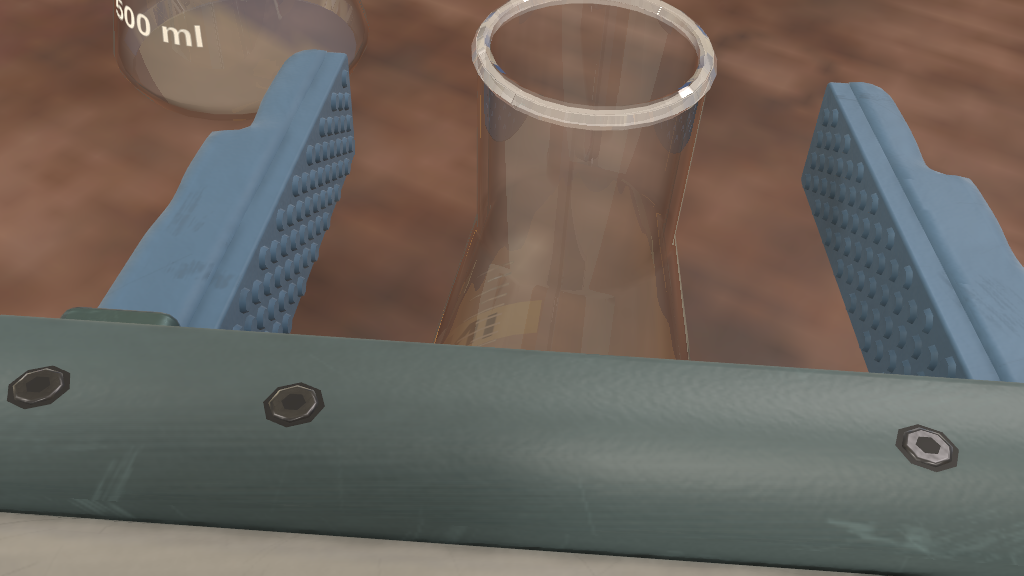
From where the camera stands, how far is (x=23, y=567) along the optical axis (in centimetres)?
6.0

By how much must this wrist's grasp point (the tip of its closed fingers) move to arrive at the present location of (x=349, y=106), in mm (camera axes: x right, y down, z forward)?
(-40, -1, -5)

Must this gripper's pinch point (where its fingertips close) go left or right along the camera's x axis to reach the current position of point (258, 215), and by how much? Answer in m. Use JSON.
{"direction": "left", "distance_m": 0.045}

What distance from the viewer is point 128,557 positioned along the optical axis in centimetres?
6.1

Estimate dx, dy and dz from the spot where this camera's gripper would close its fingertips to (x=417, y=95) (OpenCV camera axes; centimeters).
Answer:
(-5.0, -4.8, 20.8)

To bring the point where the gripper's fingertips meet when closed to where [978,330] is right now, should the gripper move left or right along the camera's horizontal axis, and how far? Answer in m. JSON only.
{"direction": "right", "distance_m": 0.041}

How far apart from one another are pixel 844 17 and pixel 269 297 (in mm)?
376

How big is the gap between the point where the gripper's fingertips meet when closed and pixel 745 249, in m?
0.167

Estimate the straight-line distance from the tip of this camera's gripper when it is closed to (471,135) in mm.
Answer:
195

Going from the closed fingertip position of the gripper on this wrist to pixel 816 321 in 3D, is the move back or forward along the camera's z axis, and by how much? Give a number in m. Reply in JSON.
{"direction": "forward", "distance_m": 0.130}

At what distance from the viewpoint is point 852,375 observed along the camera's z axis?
78 millimetres

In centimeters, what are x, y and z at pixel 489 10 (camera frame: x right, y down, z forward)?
(-1.0, -12.7, 41.5)

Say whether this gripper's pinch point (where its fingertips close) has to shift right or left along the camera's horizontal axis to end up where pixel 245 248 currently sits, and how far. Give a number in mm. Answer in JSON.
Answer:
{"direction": "left", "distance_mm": 45}

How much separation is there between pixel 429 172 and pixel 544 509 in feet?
0.911

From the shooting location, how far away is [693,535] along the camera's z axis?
0.065m

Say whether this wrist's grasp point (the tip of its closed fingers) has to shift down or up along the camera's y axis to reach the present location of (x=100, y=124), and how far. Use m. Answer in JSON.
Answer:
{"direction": "up", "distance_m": 0.033}

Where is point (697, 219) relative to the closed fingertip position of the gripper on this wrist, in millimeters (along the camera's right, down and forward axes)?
(53, 6, 162)

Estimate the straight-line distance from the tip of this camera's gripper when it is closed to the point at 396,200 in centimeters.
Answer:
17.2

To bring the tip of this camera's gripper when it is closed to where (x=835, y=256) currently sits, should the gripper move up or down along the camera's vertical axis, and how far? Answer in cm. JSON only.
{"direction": "down", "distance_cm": 2.5}
